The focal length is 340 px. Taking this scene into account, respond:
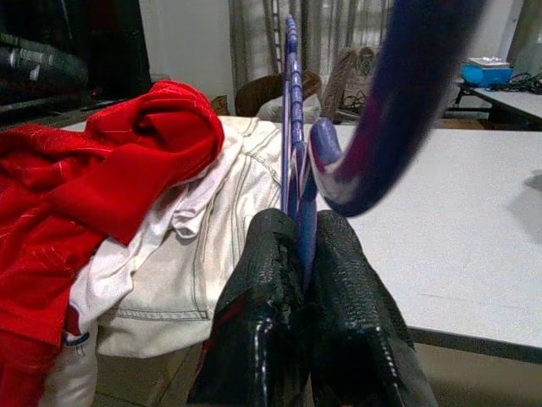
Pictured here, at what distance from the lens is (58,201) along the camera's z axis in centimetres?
32.8

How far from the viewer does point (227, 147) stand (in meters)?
0.42

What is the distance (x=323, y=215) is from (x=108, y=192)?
30.4 centimetres

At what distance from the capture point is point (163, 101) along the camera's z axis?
1.161 feet

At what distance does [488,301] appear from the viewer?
0.995 ft

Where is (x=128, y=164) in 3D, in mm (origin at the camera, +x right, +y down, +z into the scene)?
(-135, -34, 331)

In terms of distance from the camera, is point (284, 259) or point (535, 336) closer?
point (284, 259)

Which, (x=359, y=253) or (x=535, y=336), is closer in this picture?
(x=359, y=253)

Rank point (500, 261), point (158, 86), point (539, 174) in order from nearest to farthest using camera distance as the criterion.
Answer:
point (500, 261), point (158, 86), point (539, 174)

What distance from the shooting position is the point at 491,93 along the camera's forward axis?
125.9cm

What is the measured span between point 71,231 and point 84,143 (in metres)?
0.09

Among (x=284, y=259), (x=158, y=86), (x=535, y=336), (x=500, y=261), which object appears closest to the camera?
(x=284, y=259)

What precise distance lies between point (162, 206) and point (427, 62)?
1.166 feet

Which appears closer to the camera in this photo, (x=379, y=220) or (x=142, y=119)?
(x=142, y=119)

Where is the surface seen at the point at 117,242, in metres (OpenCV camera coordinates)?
(-0.153, 0.044, 0.348)

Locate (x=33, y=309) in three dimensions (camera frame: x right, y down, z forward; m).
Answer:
(-0.209, 0.098, 0.307)

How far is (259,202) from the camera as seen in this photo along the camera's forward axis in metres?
0.41

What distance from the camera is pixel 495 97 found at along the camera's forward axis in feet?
3.89

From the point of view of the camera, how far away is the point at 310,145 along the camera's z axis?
66 millimetres

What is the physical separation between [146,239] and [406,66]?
13.69 inches

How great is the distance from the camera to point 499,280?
32.9 centimetres

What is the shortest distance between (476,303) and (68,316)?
1.214 feet

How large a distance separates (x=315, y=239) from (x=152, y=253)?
31.0 centimetres
